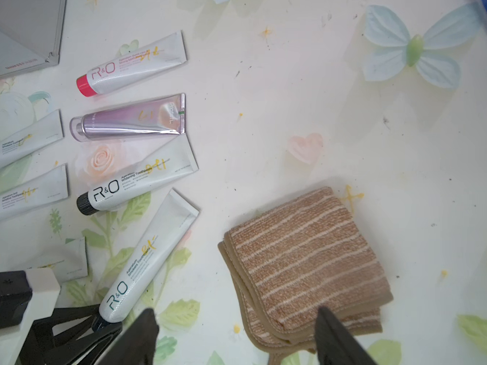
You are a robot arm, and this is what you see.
Which direction, up or down in its own view, must the hand go to point right at the toothpaste tube near (159, 56)?
A. down
B. up
Answer:
B
How far off is the red cap near (82, 82) from the hand's fingertips?
A. 20 cm
B. 10 cm
C. 39 cm
Answer:
C
How far should the end effector advance along its axis to be level with the brown striped cloth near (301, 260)?
A. 3 cm
B. 23 cm
C. 11 cm
D. 6 cm
Answer:
C
Which side of the fingers is the brown striped cloth on, and how far over?
A. right 6 cm
B. left 6 cm
Answer:
A
gripper to the toothpaste tube near (159, 56): go left or go right?
A. left
B. right
Answer:
A
